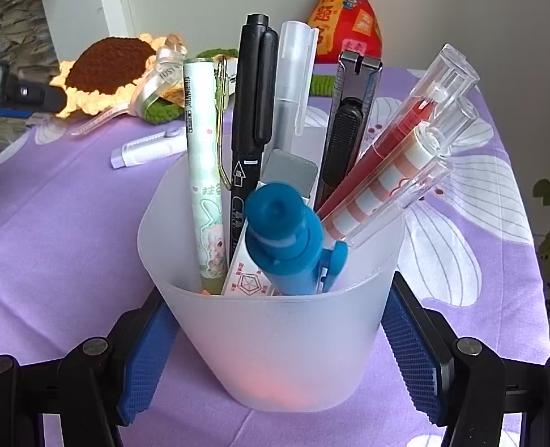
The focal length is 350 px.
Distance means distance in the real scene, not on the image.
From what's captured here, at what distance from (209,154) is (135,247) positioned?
0.146m

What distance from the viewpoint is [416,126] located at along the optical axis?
0.070 meters

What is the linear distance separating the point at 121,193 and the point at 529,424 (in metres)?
0.284

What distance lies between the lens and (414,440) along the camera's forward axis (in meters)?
0.115

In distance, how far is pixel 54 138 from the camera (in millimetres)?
364

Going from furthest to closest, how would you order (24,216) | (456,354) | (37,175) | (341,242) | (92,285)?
(37,175) → (24,216) → (92,285) → (341,242) → (456,354)

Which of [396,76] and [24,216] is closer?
[24,216]

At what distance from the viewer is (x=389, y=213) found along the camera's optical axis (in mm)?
81

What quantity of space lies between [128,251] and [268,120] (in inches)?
6.02

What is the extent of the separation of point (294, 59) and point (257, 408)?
13.5 cm

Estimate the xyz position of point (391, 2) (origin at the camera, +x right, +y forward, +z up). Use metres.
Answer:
(0.203, 0.492, 0.377)

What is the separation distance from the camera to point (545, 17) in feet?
1.297

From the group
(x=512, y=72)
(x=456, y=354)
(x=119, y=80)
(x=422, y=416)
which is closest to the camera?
(x=456, y=354)

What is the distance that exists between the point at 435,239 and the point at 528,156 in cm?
61.0

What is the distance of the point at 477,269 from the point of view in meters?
0.172

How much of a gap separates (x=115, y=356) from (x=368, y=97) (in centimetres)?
9.1

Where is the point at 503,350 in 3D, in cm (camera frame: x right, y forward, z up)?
(10.8, 13.4, -6.4)

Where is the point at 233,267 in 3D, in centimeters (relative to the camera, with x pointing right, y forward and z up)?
(-1.2, 10.5, -1.3)

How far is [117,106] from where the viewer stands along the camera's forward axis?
1.126 feet

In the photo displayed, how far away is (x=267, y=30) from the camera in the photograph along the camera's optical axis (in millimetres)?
94

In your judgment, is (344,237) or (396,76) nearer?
(344,237)

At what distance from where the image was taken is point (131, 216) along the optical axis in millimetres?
239
